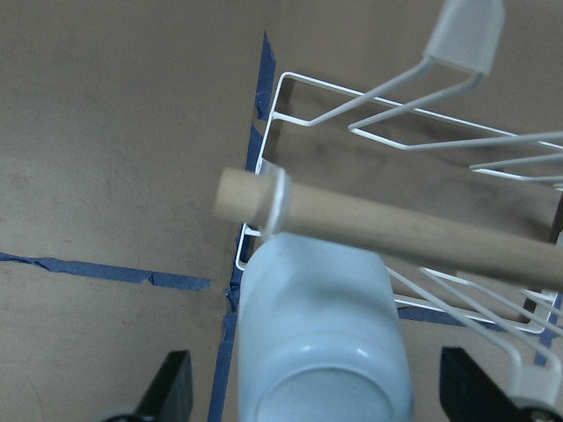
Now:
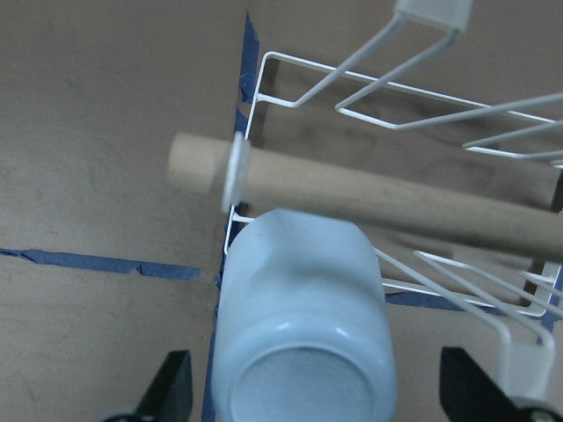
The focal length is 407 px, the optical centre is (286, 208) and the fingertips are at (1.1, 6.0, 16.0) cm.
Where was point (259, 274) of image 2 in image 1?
[281, 295]
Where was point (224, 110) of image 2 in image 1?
[240, 126]
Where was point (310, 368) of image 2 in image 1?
[334, 386]
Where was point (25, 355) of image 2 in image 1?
[35, 361]
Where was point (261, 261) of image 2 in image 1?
[283, 282]
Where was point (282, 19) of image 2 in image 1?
[300, 41]
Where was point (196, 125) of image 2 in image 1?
[212, 140]
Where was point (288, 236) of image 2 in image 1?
[308, 257]
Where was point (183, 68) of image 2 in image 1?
[201, 84]
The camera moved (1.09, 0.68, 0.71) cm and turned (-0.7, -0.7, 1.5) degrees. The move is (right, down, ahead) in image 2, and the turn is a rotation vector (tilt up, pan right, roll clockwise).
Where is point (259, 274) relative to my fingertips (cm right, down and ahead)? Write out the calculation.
Match in image 1: (281, 295)
Lens distortion: small
Corrected for the turn = (281, 295) rotated by (0.7, 0.7, -1.5) degrees = (288, 290)
Parallax in x = 288 - 259 = 29 px
Pixels from centre = 288 - 286 = 2 px
Depth = (focal length × move right - pixels from centre × move ahead) / parallax = (407 × 1.09 - 2 × 0.71) / 29 = (443.63 - 1.42) / 29 = 442.21 / 29 = 15.2 cm
Right of the camera = (x - centre x) × depth / focal length = (259 - 286) × 15.2 / 407 = -1.0 cm
Down from the camera = (y - centre y) × depth / focal length = (274 - 208) × 15.2 / 407 = 2.5 cm
From the fingertips = (right, down, depth) - fingertips = (-1.0, 2.5, 15.2) - (1.1, 6.0, 16.0) = (-2.1, -3.5, -0.8) cm
Between the fingers? no
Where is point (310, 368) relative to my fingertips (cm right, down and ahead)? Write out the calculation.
Match in image 1: (334, 386)
Lens distortion: small
Corrected for the turn = (334, 386) rotated by (0.7, 0.7, -1.5) degrees = (343, 379)
Parallax in x = 343 - 310 = 33 px
Pixels from centre = 343 - 286 = 57 px
Depth = (focal length × move right - pixels from centre × move ahead) / parallax = (407 × 1.09 - 57 × 0.71) / 33 = (443.63 - 40.47) / 33 = 403.16 / 33 = 12.2 cm
Right of the camera = (x - centre x) × depth / focal length = (310 - 286) × 12.2 / 407 = 0.7 cm
Down from the camera = (y - centre y) × depth / focal length = (368 - 208) × 12.2 / 407 = 4.8 cm
From the fingertips = (right, down, depth) - fingertips = (0.7, 4.8, 12.2) - (1.1, 6.0, 16.0) = (-0.4, -1.2, -3.8) cm
Between the fingers? maybe
